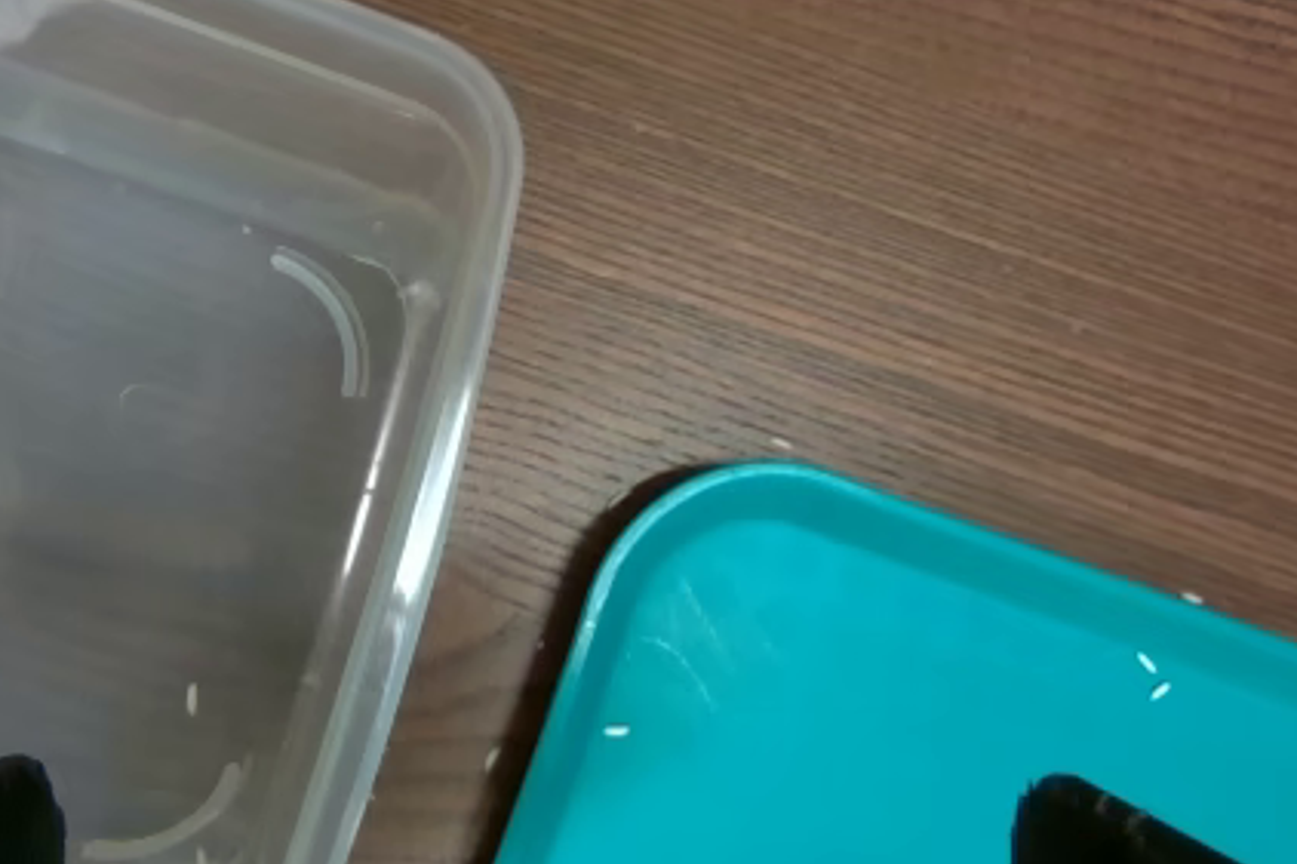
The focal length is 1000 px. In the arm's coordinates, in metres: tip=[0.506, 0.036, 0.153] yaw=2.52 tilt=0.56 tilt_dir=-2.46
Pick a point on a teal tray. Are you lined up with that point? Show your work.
Teal tray: pixel (849, 662)
Spot straight below the gripper: (434, 648)
Gap right in the image ≈ 0.108 m
Gap up in the image ≈ -0.005 m
Image right, in the arm's axes = (cos(yaw), sin(yaw)) = (cos(2.52), sin(2.52)) = (-0.813, 0.582)
Image up, in the arm's axes = (-sin(yaw), cos(yaw)) = (-0.582, -0.813)
Move = gap right × image right + gap up × image up = 0.108 × (-0.813, 0.582) + (-0.005) × (-0.582, -0.813) = (-0.085, 0.067) m
New position = tip + move = (0.506, 0.036) + (-0.085, 0.067) = (0.421, 0.103) m
Distance to move = √((-0.085)² + 0.067²) = 0.108 m
Lined up (within 0.02 m)? 0.108 ≥ 0.02, so no
